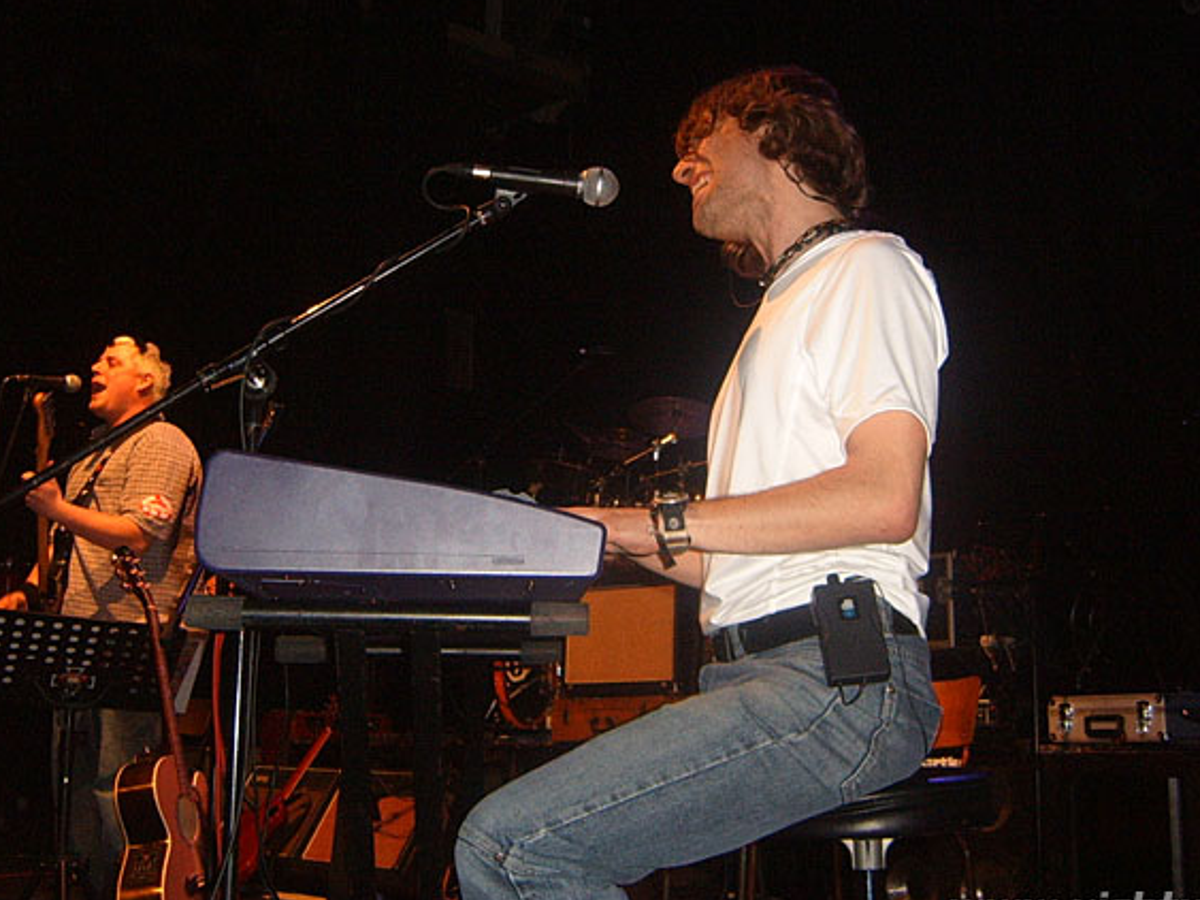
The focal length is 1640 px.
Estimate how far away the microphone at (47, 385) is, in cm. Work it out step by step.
Edges: (2, 383), (83, 383)
Real size across the line of sight ~ 24.6 cm
Size in the image = 83 - 2 = 81 px
Distance = focal length * real size / size in the image = 1640 * 24.6 / 81 = 498.1 cm
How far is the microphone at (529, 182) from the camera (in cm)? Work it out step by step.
Edges: (429, 178), (618, 181)
Real size across the line of sight ~ 23.8 cm
Size in the image = sqrt((618 - 429)**2 + (181 - 178)**2) = 189 px
Distance = focal length * real size / size in the image = 1640 * 23.8 / 189 = 206.5 cm
